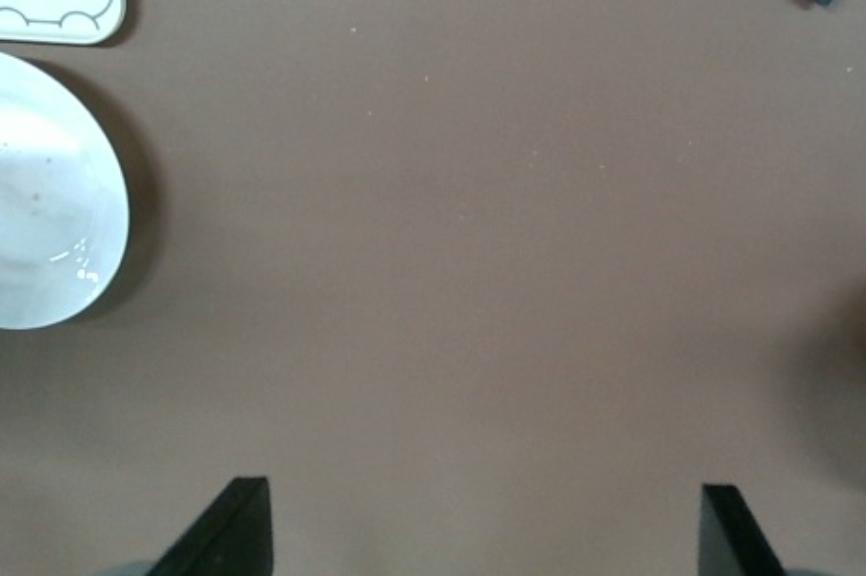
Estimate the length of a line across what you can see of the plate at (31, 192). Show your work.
Physical size ≈ 21.3 cm
Edges: (31, 64), (31, 326)
Size in the image = 326 − 64 = 262 px
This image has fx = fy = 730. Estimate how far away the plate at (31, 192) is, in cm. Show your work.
Depth = focal length × physical size / size in the image = 730 × 21.3 / 262 = 59.3 cm
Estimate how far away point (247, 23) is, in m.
0.556
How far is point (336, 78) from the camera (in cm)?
56.3
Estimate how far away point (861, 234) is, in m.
0.569
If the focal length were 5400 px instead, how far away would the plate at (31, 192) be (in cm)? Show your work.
Depth = focal length × physical size / size in the image = 5400 × 21.3 / 262 = 439.0 cm
